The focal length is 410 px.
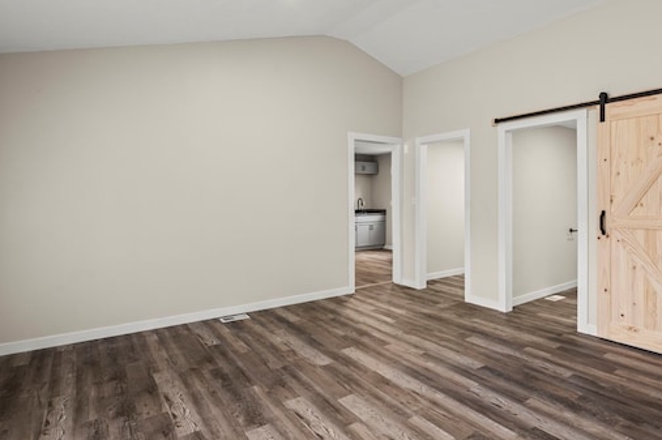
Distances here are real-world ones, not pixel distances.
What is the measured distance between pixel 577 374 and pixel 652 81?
96.7 inches

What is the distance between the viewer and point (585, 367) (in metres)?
3.07

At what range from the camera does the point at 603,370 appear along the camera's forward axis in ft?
9.90

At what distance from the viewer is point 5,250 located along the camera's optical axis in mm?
3790

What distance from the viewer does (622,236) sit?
3475 millimetres

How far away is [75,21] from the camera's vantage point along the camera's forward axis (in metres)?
3.24

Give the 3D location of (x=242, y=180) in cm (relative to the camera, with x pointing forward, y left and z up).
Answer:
(480, 102, 46)

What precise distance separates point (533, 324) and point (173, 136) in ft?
13.8

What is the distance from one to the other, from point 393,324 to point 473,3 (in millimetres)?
3378

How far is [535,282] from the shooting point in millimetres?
5062

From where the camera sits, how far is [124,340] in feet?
13.4

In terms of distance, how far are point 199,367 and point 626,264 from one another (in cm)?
373

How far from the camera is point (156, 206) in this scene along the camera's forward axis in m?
4.35

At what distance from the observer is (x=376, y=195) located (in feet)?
35.1

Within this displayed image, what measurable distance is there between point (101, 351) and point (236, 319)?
1.30m

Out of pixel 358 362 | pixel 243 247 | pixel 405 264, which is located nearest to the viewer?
pixel 358 362

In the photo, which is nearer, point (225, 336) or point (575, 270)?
point (225, 336)

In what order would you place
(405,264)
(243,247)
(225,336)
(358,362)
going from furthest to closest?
(405,264) > (243,247) > (225,336) > (358,362)

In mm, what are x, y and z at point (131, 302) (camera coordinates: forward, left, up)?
(4288, 1997, -821)

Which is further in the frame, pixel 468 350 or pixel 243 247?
pixel 243 247

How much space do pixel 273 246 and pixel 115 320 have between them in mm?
1776

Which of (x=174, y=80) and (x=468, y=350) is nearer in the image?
(x=468, y=350)

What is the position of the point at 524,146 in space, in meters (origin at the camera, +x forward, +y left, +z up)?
(4.82, -2.36, 0.89)
